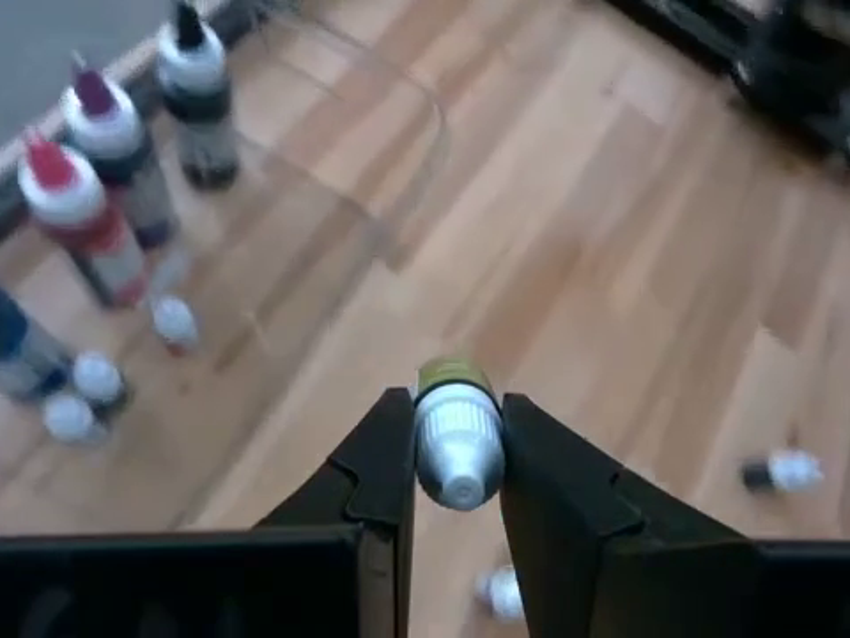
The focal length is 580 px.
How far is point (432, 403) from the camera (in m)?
0.10
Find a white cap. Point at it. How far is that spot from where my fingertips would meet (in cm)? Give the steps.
Where the fingertips would meet: pixel (472, 424), depth ≈ 11.0 cm
White cap: pixel (98, 380), depth ≈ 25.4 cm
Forward = object depth - fingertip depth = 25.4 - 11.0 = 14.4 cm
Right of the fingertips ≈ -15.3 cm
Down from the fingertips ≈ 0.6 cm
Total distance = sqrt(forward^2 + right^2 + down^2) = sqrt(14.4^2 + (-15.3)^2 + 0.6^2) = 21.0 cm
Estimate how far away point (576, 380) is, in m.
0.35
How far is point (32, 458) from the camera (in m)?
0.28
